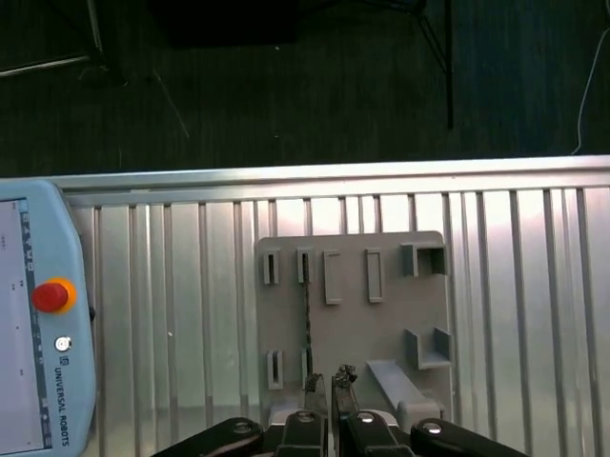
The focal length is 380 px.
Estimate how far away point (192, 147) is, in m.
1.293
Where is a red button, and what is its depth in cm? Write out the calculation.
Pixel: (50, 297)
Edges: (50, 282), (50, 312)
Apparent size = 312 - 282 = 30 px
Actual size ≈ 3.0 cm
Distance from the camera = focal length * actual size / apparent size = 380 * 3.0 / 30 = 38.0 cm
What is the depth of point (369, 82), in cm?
130.6
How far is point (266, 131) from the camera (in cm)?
129.5
